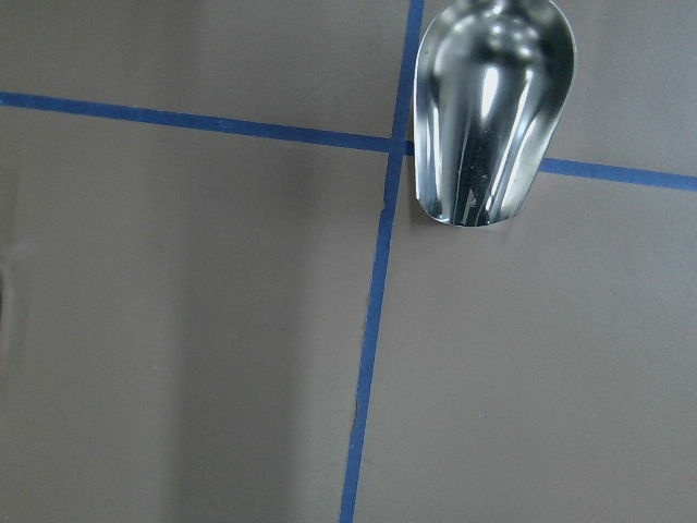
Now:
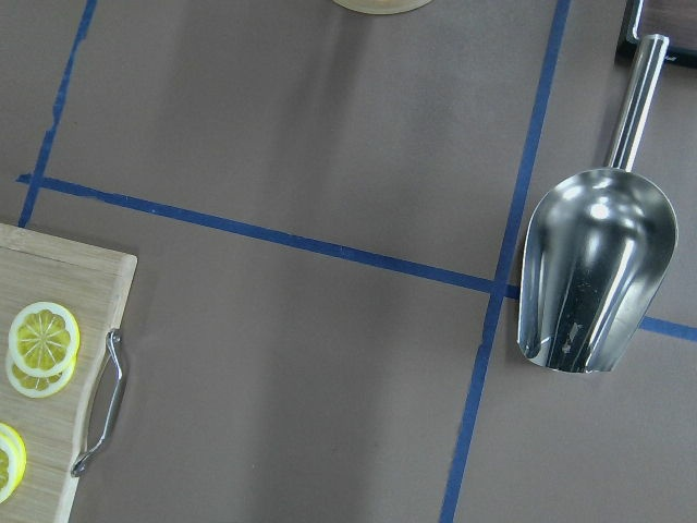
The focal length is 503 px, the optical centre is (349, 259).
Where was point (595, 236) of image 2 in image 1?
[490, 74]
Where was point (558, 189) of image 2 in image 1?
[443, 22]
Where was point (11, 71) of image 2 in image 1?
out of view
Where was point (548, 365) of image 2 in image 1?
[453, 222]
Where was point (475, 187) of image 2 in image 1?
[362, 35]
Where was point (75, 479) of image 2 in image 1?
out of view
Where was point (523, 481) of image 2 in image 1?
[437, 344]
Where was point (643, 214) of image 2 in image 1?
[538, 37]
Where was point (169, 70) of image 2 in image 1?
out of view
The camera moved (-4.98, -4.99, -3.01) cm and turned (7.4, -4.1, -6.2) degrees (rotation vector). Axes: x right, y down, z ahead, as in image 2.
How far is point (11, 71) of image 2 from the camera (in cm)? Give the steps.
Match in image 1: out of view, so can't triangulate
Estimated depth: about 45.1 cm
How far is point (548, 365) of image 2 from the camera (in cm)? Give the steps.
Match in image 1: (453, 222)
Lens distortion: small
Without the rotation = (453, 222) rotated by (-7.4, 4.1, 6.2) degrees = (491, 301)
Shift in y = 301 - 365 = -64 px
Pixels from centre = 301 - 259 = 42 px
Depth = (focal length * move down - pixels from centre * move ahead) / shift = (503 * (-4.99) - 42 * (-3.01)) / (-64) = (-2509.97 - (-126.42)) / (-64) = -2383.55 / (-64) = 37.2 cm
